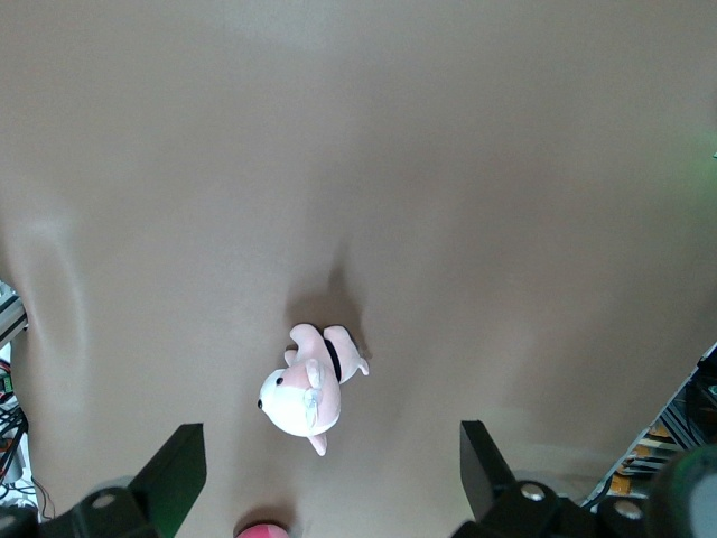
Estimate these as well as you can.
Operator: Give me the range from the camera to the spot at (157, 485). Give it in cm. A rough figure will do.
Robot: 11 centimeters.
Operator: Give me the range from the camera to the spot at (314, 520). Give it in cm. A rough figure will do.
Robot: 97 centimeters.
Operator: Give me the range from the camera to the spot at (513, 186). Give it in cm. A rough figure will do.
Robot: 61 centimeters.
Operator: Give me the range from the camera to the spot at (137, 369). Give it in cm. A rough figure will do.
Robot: 73 centimeters.
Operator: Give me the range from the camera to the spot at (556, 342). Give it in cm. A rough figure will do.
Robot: 75 centimeters.
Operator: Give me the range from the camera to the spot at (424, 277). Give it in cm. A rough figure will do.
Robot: 67 centimeters.
